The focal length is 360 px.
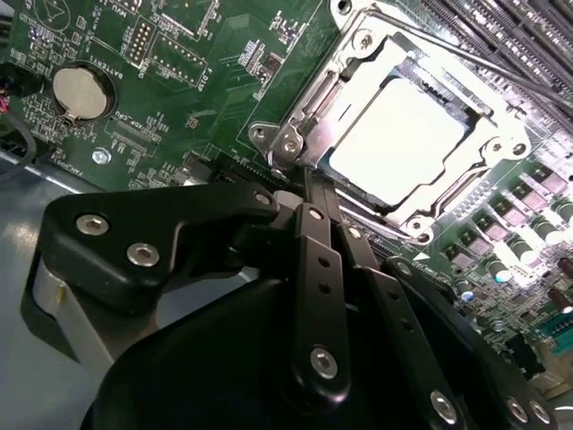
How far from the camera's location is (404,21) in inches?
4.86

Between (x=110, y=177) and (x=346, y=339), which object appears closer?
(x=346, y=339)

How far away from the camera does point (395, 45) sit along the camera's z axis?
0.407 feet

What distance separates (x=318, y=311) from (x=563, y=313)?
0.20 metres

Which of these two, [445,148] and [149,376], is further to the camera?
[445,148]

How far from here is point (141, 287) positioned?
69 millimetres

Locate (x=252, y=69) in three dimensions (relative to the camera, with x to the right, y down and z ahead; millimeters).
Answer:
(-12, -54, 135)

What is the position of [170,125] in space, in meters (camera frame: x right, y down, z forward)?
(-0.048, -0.036, 0.147)

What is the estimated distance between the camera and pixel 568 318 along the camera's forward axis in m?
0.20

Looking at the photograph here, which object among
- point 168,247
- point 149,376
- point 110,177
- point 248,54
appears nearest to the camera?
point 149,376

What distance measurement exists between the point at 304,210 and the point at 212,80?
0.06 m

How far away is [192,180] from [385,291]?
0.09 meters

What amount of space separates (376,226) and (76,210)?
0.420ft

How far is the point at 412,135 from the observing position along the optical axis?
0.14 metres

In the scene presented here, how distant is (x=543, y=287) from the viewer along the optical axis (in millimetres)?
191

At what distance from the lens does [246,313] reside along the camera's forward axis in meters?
0.08

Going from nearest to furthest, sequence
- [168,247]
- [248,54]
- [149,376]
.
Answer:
[149,376] → [168,247] → [248,54]

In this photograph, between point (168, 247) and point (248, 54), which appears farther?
point (248, 54)

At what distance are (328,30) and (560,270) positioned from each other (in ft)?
0.56

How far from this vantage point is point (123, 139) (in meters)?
0.15

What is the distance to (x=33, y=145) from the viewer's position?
0.449ft

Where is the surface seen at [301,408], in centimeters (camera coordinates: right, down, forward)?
(0.3, 3.5, 6.3)

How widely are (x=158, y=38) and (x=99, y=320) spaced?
105 millimetres
